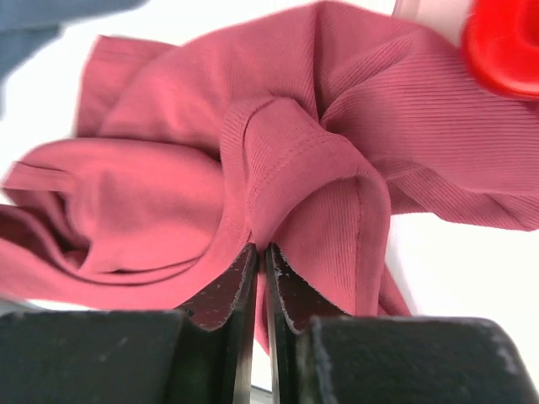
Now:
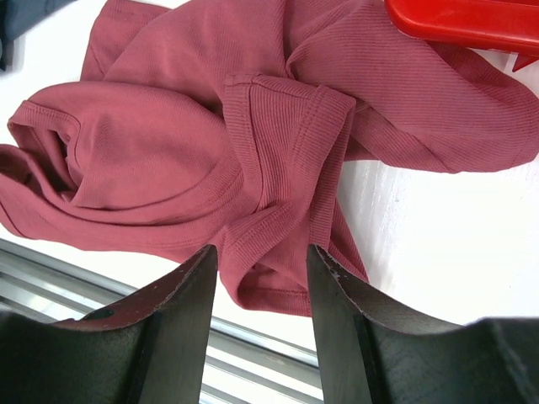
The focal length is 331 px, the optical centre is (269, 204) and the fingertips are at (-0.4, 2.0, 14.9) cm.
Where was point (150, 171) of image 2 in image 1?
[163, 233]
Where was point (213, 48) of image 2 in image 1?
[227, 98]
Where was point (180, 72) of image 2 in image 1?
[190, 125]
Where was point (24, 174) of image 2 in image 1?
[24, 234]
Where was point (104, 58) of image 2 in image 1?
[98, 107]
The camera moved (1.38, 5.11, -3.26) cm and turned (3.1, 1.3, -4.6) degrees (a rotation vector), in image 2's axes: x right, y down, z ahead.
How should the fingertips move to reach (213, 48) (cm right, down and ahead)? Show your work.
In image 1: (227, 98)
Lens distortion: small
With the camera's turn undone = (227, 98) rotated by (-3.1, -1.3, 4.6) degrees = (228, 114)
Shift in y = 114 - 48 = 66 px
Pixels from centre = 114 - 204 = -90 px
Depth = (focal length * move down - pixels from centre * move ahead) / shift = (331 * 5.11 - (-90) * (-3.26)) / 66 = (1691.41 - 293.4) / 66 = 1398.01 / 66 = 21.2 cm
Right of the camera = (x - centre x) * depth / focal length = (213 - 269) * 21.2 / 331 = -3.6 cm
Down from the camera = (y - centre y) * depth / focal length = (48 - 204) * 21.2 / 331 = -10.0 cm
Offset = (right, down, depth) - fingertips = (-3.6, -10.0, 21.2) - (-0.4, 2.0, 14.9) = (-3.2, -12.0, 6.3) cm
Between the fingers? no
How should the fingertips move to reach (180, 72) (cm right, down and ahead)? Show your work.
In image 1: (190, 125)
Lens distortion: small
With the camera's turn undone = (190, 125) rotated by (-3.1, -1.3, 4.6) degrees = (189, 137)
Shift in y = 137 - 72 = 65 px
Pixels from centre = 137 - 204 = -67 px
Depth = (focal length * move down - pixels from centre * move ahead) / shift = (331 * 5.11 - (-67) * (-3.26)) / 65 = (1691.41 - 218.42) / 65 = 1472.99 / 65 = 22.7 cm
Right of the camera = (x - centre x) * depth / focal length = (180 - 269) * 22.7 / 331 = -6.1 cm
Down from the camera = (y - centre y) * depth / focal length = (72 - 204) * 22.7 / 331 = -9.1 cm
Offset = (right, down, depth) - fingertips = (-6.1, -9.1, 22.7) - (-0.4, 2.0, 14.9) = (-5.7, -11.1, 7.8) cm
Between the fingers? no
